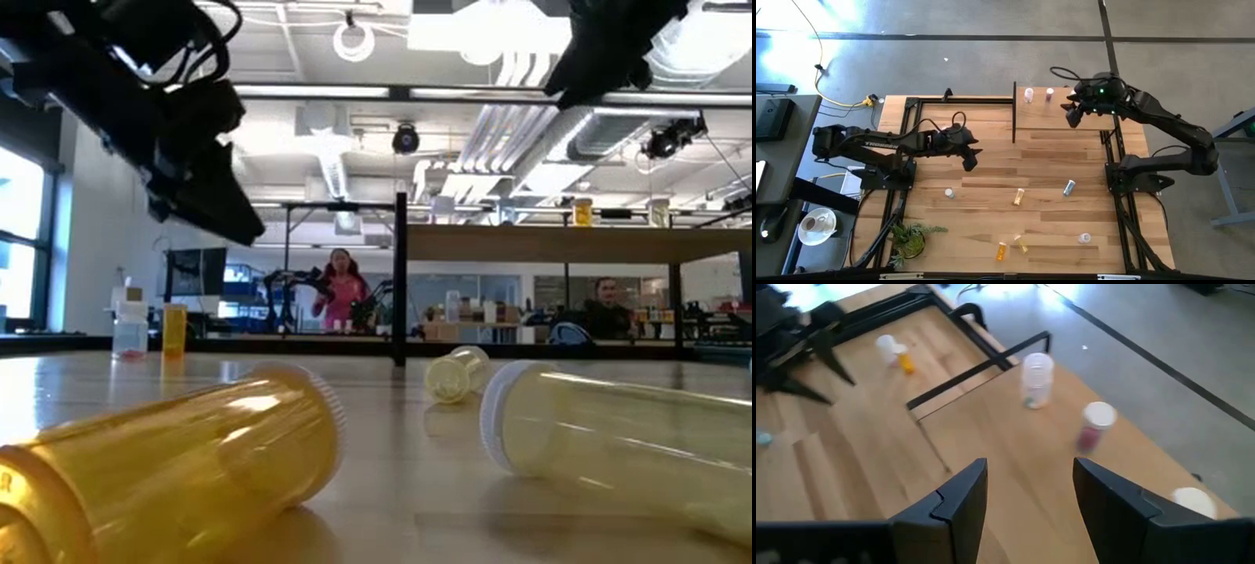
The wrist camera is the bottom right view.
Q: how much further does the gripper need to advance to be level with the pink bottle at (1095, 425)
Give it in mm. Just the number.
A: 114
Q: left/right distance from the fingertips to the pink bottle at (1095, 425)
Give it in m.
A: right 0.065
